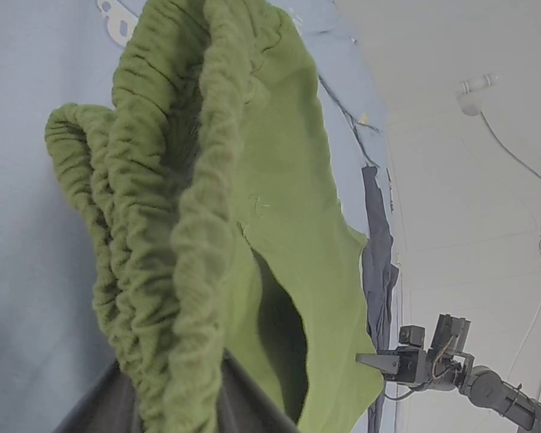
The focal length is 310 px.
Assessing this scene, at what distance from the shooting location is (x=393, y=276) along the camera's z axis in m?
0.876

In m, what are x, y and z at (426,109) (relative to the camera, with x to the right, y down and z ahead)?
(0.691, -0.436, 1.300)

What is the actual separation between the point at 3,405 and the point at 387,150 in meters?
1.420

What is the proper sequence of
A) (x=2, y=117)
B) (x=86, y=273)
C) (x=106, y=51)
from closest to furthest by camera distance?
(x=2, y=117) → (x=86, y=273) → (x=106, y=51)

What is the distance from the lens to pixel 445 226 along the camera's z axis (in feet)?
3.629

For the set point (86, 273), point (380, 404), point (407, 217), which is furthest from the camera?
point (407, 217)

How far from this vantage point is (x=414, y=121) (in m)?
1.308

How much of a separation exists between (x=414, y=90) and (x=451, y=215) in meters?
0.604

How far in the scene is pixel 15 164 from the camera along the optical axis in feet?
0.280

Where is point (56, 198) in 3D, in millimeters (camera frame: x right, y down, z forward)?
(-81, -6, 100)

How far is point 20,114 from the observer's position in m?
0.088

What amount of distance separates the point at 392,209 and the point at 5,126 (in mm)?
1212

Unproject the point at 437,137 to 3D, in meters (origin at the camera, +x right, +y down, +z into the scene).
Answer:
(0.691, -0.301, 1.238)

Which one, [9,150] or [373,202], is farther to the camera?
[373,202]

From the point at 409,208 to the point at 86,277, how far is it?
4.072 ft

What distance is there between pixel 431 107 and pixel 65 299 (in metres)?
1.507

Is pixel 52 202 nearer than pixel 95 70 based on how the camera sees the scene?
Yes

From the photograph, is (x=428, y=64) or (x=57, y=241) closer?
(x=57, y=241)

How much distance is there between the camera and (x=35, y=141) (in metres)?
0.093

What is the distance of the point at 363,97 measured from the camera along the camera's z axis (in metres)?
0.728

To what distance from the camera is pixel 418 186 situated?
1207mm

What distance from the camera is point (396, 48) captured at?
1492mm

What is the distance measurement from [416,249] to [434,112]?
1.921 ft
